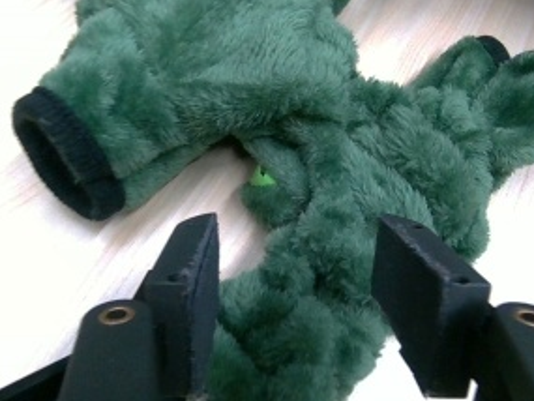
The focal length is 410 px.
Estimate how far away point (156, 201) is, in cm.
16.6
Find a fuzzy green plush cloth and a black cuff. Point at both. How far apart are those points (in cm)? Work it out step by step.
Fuzzy green plush cloth: at (186, 72), depth ≈ 14.4 cm
Black cuff: at (68, 158), depth ≈ 13.2 cm
Gap across the image ≈ 4.9 cm
Depth gap = 14.4 - 13.2 = 1.2 cm
Straight-line distance = √(gap across the image² + depth gap²) = √(4.9² + 1.2²) = 5.0 cm
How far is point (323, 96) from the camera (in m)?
0.146
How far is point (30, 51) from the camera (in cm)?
19.0
